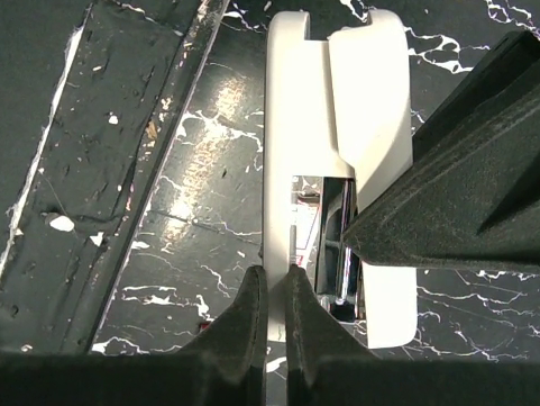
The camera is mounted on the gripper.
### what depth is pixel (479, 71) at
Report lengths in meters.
0.139 m

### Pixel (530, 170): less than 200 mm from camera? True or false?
true

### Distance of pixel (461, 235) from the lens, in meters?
0.114 m

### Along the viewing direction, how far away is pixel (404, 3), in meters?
0.349 m

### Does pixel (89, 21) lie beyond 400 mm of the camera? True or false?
false

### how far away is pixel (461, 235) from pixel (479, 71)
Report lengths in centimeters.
5.9 cm

